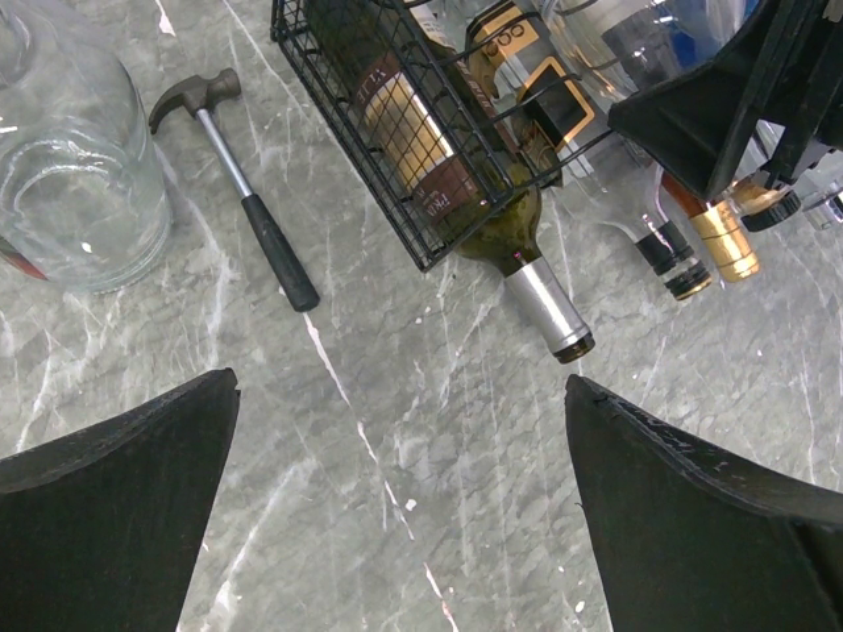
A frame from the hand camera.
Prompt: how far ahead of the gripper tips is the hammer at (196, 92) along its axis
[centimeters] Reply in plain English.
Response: The remaining forward travel before the fingers are even with the hammer at (196, 92) is 26 centimeters.

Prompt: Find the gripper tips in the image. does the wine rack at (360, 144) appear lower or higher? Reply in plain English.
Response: The wine rack at (360, 144) is higher in the image.

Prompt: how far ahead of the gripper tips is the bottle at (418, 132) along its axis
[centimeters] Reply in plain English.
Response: The remaining forward travel before the fingers are even with the bottle at (418, 132) is 22 centimeters.

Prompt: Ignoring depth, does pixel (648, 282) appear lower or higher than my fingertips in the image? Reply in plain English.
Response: In the image, pixel (648, 282) appears higher than the fingertips.

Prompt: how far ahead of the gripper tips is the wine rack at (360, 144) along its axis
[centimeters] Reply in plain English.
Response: The remaining forward travel before the fingers are even with the wine rack at (360, 144) is 26 centimeters.

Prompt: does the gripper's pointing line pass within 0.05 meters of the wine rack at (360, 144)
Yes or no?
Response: No

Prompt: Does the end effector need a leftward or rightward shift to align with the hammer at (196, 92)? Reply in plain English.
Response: Measured against the claw, the hammer at (196, 92) lies left.

